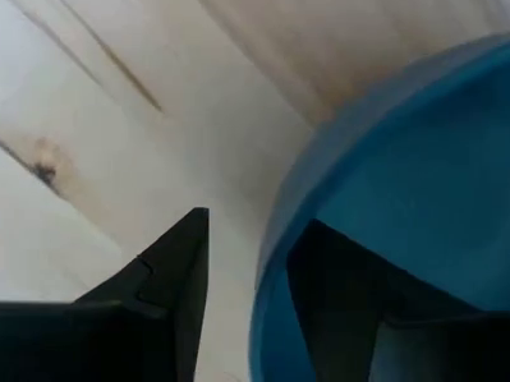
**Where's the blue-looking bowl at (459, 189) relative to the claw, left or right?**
Right

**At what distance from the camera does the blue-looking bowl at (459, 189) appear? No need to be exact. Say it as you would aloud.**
One hundred fifty-six millimetres

